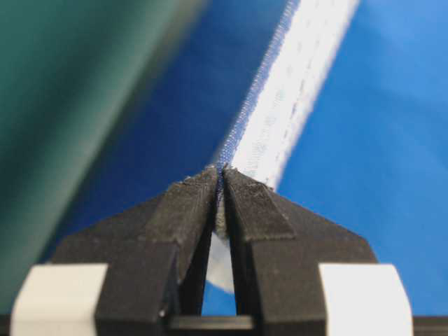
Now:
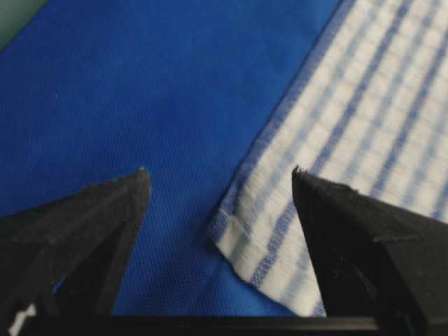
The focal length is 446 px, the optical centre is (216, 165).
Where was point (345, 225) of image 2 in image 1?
on the gripper
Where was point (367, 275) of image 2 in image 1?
on the gripper
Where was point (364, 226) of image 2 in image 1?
on the gripper
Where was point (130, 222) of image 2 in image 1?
on the gripper
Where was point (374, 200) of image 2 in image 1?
on the gripper
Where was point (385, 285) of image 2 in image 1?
on the gripper
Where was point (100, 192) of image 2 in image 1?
on the gripper
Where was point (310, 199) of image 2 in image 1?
on the gripper
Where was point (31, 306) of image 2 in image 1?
on the gripper
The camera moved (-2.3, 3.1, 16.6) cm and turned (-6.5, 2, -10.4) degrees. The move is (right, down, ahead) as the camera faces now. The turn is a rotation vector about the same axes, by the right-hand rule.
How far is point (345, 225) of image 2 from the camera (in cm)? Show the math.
Same point in image 1: it moves with the camera, so can't triangulate
Estimated depth ≈ 11.0 cm
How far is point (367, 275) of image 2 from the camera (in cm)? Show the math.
Same point in image 1: it moves with the camera, so can't triangulate
Estimated depth ≈ 9.8 cm
